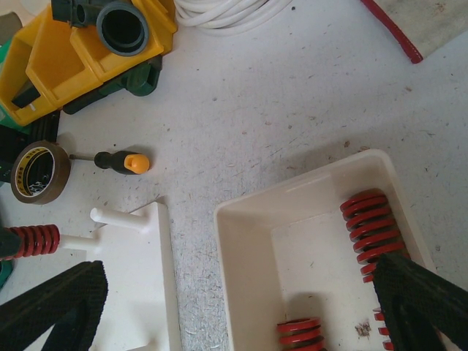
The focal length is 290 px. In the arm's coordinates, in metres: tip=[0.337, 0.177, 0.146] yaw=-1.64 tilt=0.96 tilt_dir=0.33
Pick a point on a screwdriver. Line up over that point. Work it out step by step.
Screwdriver: pixel (126, 162)
Going straight down, the gripper lands at: (327, 281)
Error right in the image ≈ -0.201 m
Error up in the image ≈ 0.128 m
Image right, in the arm's axes = (cos(yaw), sin(yaw)) = (cos(-1.64), sin(-1.64)) = (-0.069, -0.998)
Image up, in the arm's axes = (-sin(yaw), cos(yaw)) = (0.998, -0.069)
Move = error right × image right + error up × image up = -0.201 × (-0.069, -0.998) + 0.128 × (0.998, -0.069) = (0.142, 0.192) m
Goal = tip + move = (0.337, 0.177) + (0.142, 0.192) = (0.479, 0.369) m
Length of the move = √(0.142² + 0.192²) = 0.239 m
Lined up before moving (within 0.02 m)? 0.239 ≥ 0.02, so no
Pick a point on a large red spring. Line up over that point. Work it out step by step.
Large red spring: pixel (301, 333)
Going straight down, the gripper lands at: (327, 281)
Error right in the image ≈ -0.016 m
Error up in the image ≈ -0.031 m
Image right, in the arm's axes = (cos(yaw), sin(yaw)) = (cos(-1.64), sin(-1.64)) = (-0.069, -0.998)
Image up, in the arm's axes = (-sin(yaw), cos(yaw)) = (0.998, -0.069)
Move = error right × image right + error up × image up = -0.016 × (-0.069, -0.998) + (-0.031) × (0.998, -0.069) = (-0.030, 0.018) m
Goal = tip + move = (0.337, 0.177) + (-0.030, 0.018) = (0.307, 0.195) m
Length of the move = √((-0.030)² + 0.018²) = 0.035 m
Lined up before moving (within 0.02 m)? 0.035 ≥ 0.02, so no
